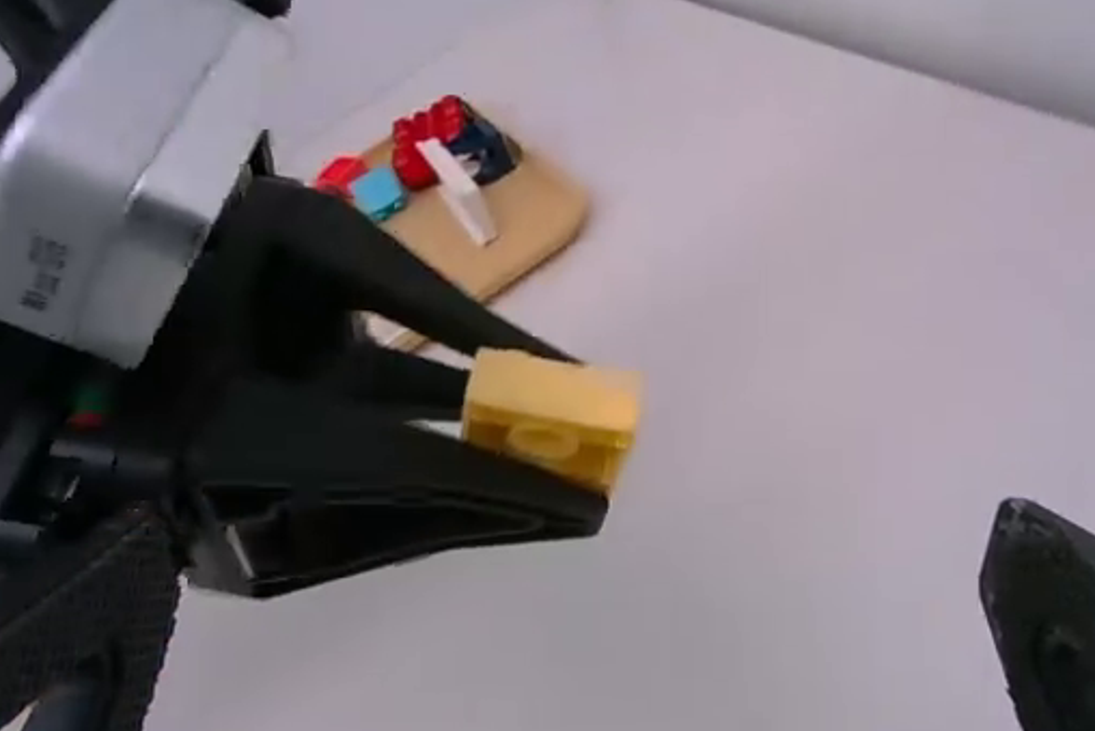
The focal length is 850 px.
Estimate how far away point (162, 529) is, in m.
0.095
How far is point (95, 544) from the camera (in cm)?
8.2
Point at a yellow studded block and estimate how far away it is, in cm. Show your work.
Location: (563, 417)
Edges: (464, 401), (633, 435)
Size in pixels = √((633 − 464)² + (435 − 401)²) = 172 px
Actual size ≈ 3.2 cm
Distance = focal length × actual size ÷ size in pixels = 850 × 3.2 ÷ 172 = 15.8 cm
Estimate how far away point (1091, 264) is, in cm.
34.7
